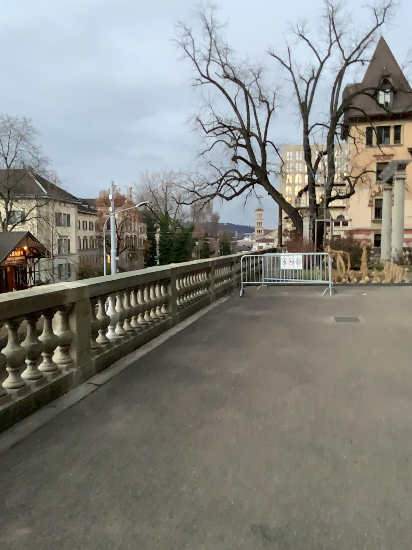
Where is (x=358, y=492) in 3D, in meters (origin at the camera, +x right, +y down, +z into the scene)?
(0.90, 1.31, 2.66)

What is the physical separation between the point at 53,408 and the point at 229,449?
1.76m

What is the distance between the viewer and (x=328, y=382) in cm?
462

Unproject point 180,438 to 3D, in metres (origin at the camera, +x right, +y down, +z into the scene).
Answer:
(-0.19, 1.30, 3.49)

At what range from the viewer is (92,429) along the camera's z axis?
3.69 m

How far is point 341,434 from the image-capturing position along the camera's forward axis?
344 centimetres

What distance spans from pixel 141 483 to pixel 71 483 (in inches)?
17.8

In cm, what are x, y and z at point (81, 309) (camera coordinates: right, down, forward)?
(-132, 43, 486)

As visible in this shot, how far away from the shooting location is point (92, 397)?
4.43m

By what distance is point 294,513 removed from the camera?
2.49 m

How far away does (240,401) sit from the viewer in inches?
166

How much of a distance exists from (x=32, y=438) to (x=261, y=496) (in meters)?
1.88

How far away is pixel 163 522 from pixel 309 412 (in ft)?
5.95

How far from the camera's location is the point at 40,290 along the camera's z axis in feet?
13.3

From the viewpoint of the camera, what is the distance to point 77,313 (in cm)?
483

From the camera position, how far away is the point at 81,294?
4.82 metres
